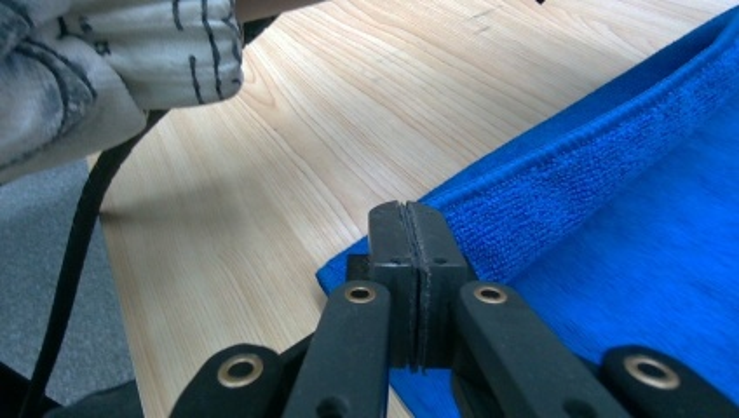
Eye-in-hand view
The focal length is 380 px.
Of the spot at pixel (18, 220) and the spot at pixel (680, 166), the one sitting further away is the spot at pixel (18, 220).
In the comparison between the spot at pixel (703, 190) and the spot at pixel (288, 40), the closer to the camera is the spot at pixel (703, 190).
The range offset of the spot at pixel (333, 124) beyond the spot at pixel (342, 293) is 17.6 centimeters.
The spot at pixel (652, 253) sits 16.3 centimeters from the camera.
